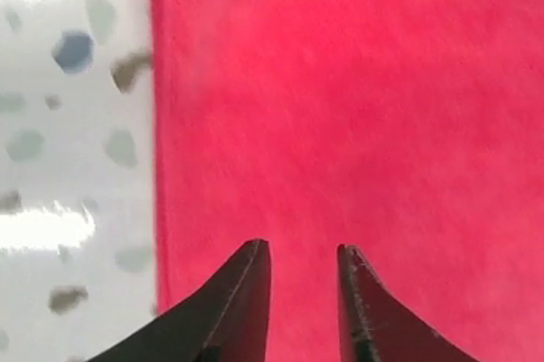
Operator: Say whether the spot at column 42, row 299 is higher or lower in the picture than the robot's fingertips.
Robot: lower
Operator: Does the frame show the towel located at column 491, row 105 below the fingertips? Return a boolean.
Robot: false
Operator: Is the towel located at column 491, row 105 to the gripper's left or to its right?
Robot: right
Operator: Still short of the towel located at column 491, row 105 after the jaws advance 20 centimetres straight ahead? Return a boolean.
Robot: false
